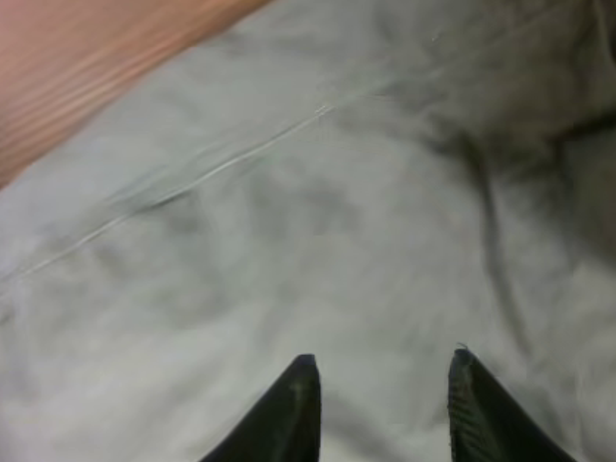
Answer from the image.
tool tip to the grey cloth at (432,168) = 10.4 cm
